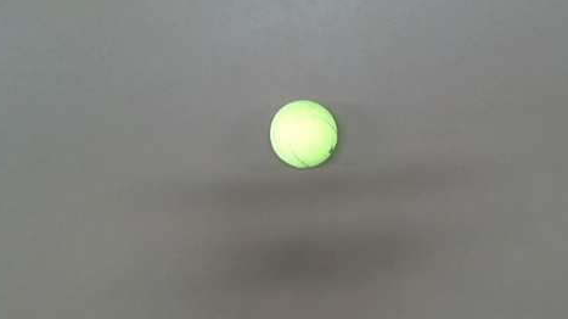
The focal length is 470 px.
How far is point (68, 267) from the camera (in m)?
0.534
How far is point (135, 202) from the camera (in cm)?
51.7
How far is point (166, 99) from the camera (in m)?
0.492
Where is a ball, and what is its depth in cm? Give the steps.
Location: (303, 129)
Edge pixels: (270, 133), (337, 133)
Size in the image = 337 − 270 = 67 px
Actual size ≈ 6.5 cm
Depth = focal length × actual size ÷ size in the image = 470 × 6.5 ÷ 67 = 45.6 cm
